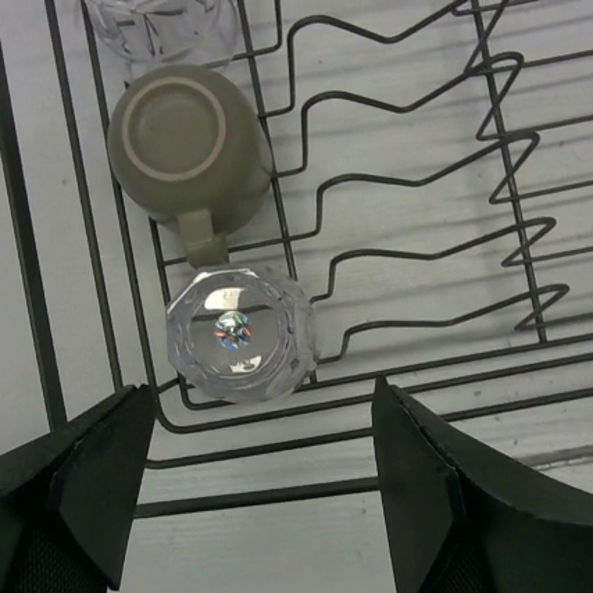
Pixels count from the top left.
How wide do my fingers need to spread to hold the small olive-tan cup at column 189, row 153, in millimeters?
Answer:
73
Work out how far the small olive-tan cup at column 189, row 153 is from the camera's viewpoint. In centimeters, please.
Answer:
20.7
